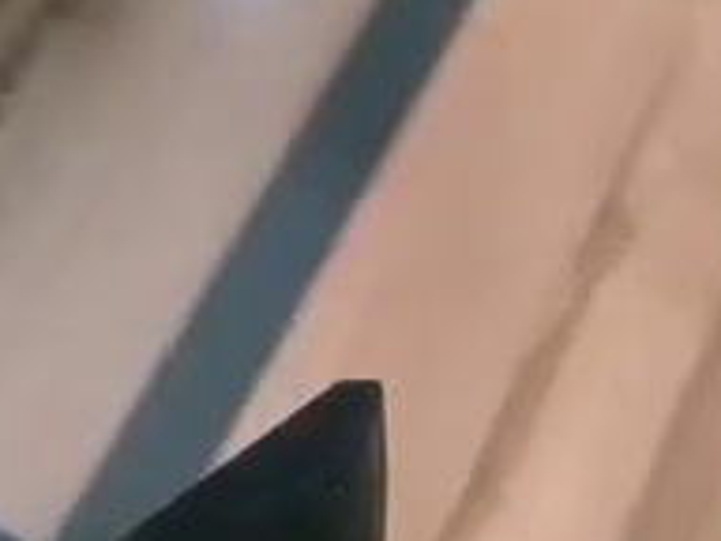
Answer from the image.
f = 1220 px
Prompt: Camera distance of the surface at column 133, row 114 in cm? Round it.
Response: 33cm

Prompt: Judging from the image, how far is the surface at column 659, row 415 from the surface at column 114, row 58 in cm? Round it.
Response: 18cm

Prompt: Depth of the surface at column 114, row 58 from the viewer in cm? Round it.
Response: 34cm

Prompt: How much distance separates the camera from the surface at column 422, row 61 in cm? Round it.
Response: 36cm

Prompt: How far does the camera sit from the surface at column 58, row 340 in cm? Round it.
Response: 32cm

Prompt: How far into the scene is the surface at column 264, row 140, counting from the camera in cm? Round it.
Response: 34cm

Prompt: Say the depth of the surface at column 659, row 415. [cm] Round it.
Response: 35cm

